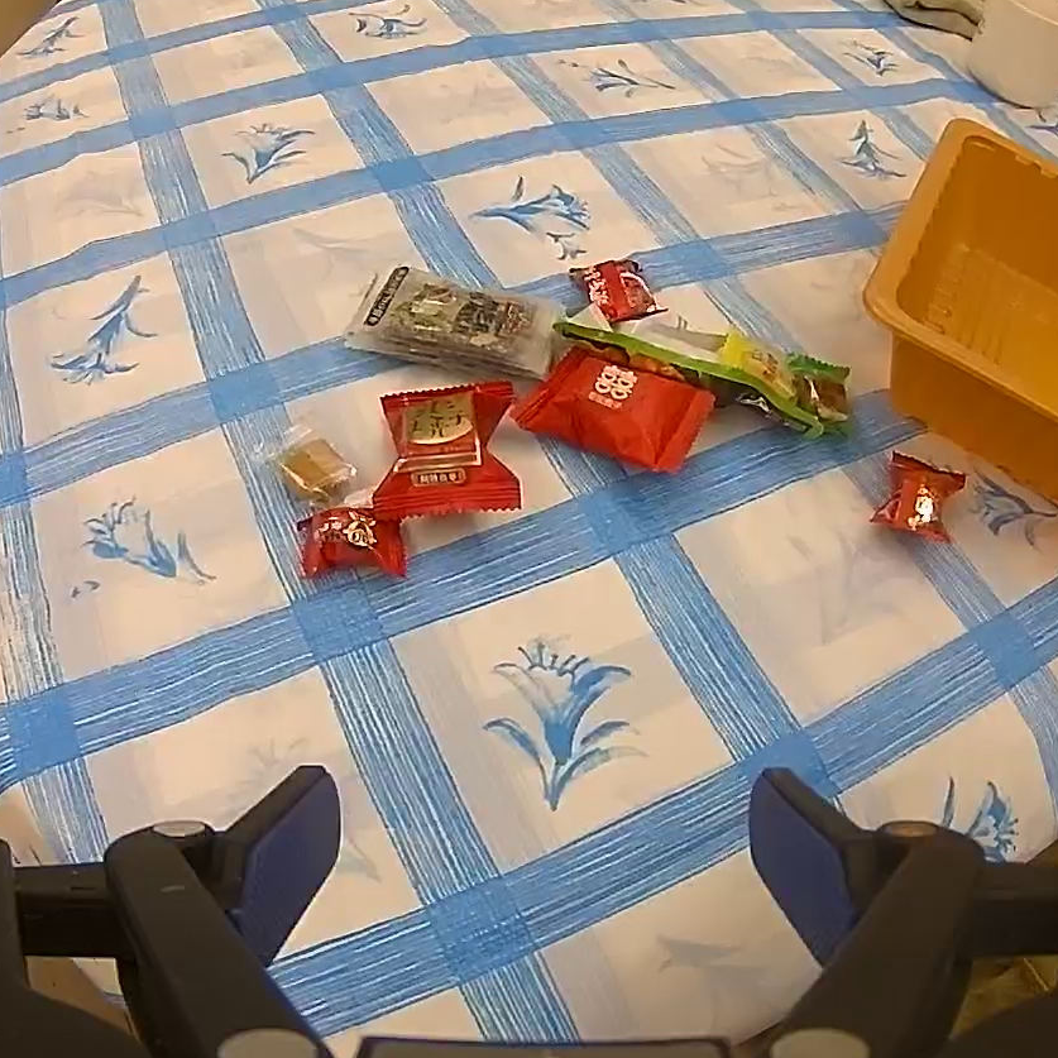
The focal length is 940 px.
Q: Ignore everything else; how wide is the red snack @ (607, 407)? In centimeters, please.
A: 3.5 centimeters
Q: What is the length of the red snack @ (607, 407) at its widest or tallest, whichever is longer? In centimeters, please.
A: 6.5 centimeters
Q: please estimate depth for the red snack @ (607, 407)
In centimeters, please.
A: 35.3 centimeters
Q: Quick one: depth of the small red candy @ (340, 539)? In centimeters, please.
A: 32.1 centimeters
